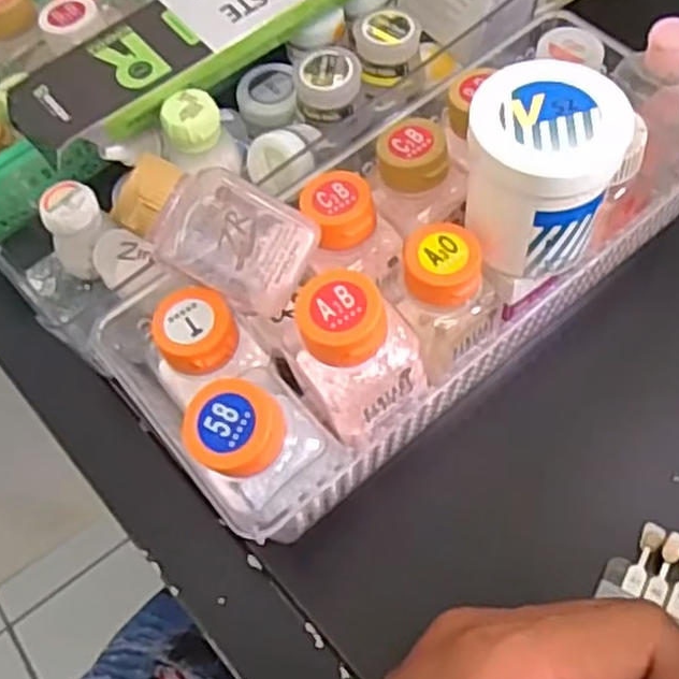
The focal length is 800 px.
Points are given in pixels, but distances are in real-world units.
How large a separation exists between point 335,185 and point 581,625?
0.610ft

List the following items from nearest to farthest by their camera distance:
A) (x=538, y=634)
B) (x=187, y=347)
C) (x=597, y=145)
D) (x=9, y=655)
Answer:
(x=538, y=634)
(x=597, y=145)
(x=187, y=347)
(x=9, y=655)

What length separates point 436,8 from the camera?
0.40 m

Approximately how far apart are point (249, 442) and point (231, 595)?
0.10 m

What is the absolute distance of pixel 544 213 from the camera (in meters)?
0.28

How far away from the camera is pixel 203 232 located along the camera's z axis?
292mm

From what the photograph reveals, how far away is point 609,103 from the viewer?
0.903ft

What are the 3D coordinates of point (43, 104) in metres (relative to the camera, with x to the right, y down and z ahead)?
(-0.127, -0.101, 0.346)

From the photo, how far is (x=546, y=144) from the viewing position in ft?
0.88

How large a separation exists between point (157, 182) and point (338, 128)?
11.8cm

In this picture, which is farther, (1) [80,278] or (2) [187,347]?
(1) [80,278]

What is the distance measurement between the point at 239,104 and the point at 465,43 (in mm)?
119

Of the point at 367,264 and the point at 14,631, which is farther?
the point at 14,631

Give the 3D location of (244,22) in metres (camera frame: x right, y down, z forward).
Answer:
(-0.044, -0.145, 0.364)

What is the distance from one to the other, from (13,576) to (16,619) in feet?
0.17

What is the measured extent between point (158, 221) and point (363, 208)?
3.17 inches

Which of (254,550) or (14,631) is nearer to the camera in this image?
(254,550)

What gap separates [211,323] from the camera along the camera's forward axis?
0.30 meters

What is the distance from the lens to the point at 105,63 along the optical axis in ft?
1.16

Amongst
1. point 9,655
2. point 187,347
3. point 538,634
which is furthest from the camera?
point 9,655

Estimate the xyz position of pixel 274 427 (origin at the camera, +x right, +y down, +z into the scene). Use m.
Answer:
(-0.020, 0.027, 0.254)

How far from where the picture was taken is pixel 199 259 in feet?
0.96

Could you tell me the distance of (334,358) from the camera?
0.26m
